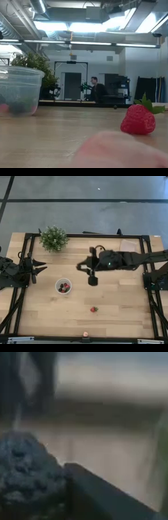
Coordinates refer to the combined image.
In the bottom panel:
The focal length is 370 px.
the dark bumpy berry at (26, 497) range from camera - 3.7 inches
point (69, 433) range from camera - 23.5 inches
point (129, 469) range from camera - 23.0 inches
point (74, 442) range from camera - 23.1 inches
